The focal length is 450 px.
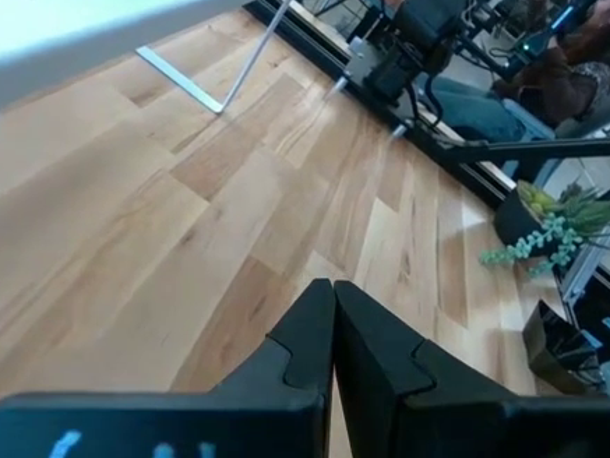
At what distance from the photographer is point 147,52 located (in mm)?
410

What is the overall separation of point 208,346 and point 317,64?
48.8 cm

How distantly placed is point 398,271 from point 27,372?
0.32m

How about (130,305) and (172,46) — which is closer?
(130,305)

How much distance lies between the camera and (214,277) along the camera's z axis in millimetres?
296

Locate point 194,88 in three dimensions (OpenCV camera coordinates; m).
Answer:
(-0.103, -0.131, 0.419)

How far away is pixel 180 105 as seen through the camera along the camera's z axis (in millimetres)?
392

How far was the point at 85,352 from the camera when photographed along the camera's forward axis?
219 millimetres

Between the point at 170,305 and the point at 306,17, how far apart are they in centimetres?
58.2

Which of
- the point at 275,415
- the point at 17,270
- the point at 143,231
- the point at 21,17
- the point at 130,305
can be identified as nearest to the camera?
the point at 275,415

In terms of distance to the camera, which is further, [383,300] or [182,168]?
[383,300]

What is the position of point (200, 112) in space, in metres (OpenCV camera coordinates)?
(-0.094, -0.105, 0.403)

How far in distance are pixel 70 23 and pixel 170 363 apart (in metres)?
0.18

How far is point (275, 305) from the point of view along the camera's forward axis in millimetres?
313

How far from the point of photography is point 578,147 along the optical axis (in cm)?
61.4

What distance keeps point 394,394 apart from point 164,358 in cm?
20.4

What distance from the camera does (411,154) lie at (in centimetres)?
63.7

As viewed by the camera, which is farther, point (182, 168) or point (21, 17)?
point (182, 168)

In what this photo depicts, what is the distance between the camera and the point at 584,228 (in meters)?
0.58

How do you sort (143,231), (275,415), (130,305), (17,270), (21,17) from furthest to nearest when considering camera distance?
(143,231), (130,305), (17,270), (21,17), (275,415)

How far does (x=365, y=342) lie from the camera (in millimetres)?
75

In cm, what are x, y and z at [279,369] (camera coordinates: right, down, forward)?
(-0.4, 1.9, 6.3)

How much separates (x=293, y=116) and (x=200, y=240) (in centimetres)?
24.3
